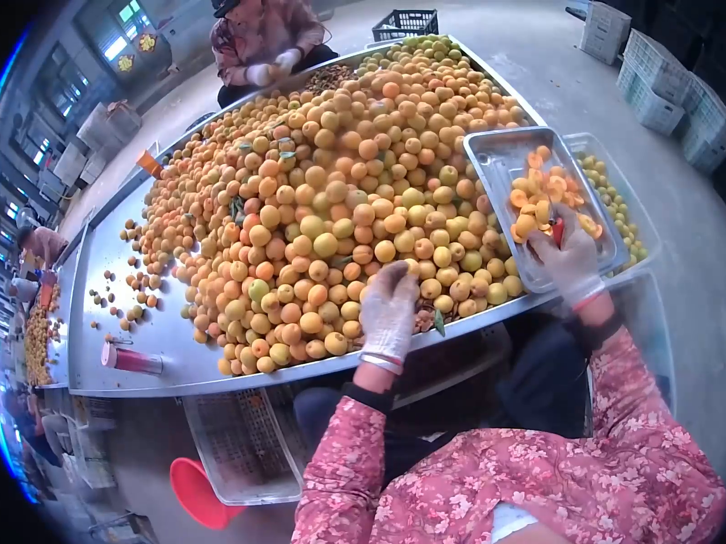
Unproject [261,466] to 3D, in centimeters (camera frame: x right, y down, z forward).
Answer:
(-41.5, 76.3, 84.6)

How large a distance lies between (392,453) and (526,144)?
98.2cm

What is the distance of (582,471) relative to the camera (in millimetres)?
154

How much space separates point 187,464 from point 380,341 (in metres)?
0.940

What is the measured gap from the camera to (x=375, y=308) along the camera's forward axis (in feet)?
1.146

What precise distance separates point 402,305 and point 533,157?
45.6 cm

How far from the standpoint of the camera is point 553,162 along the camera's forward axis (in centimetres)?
48.7

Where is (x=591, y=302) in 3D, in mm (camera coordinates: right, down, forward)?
(271, 39, 250)

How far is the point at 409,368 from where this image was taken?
27.90 inches

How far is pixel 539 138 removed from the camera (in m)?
0.496

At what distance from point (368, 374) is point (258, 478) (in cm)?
87.7

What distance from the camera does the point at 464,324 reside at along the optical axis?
44.6cm

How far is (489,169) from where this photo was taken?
50.7 cm

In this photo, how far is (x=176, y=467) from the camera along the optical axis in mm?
640

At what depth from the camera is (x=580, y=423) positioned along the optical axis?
0.336 m

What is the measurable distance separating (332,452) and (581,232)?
0.403 metres

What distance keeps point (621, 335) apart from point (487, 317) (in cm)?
23.6

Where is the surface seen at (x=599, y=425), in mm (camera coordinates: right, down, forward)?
(329, 227, 242)
